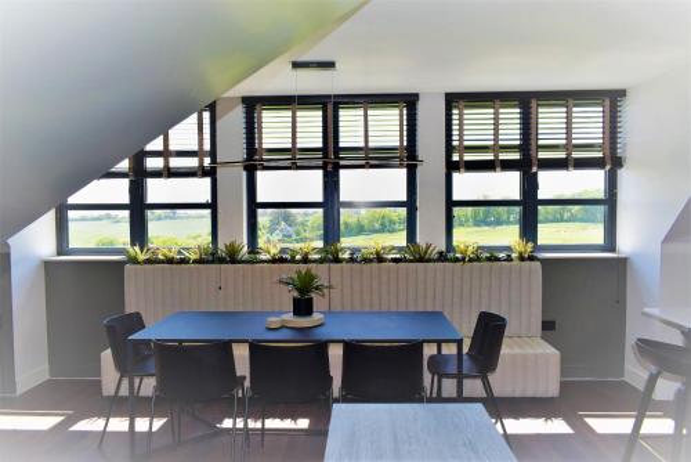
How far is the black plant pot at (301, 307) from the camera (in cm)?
375.2
